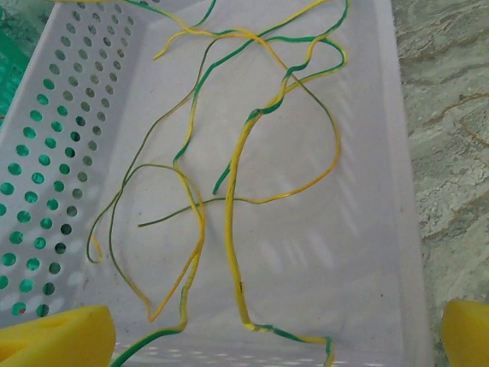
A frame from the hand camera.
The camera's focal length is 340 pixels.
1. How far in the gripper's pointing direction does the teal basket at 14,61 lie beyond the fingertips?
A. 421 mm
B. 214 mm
B
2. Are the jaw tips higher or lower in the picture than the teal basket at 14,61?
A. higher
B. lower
B
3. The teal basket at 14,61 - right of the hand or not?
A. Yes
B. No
B
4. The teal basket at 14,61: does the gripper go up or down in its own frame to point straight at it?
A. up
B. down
A
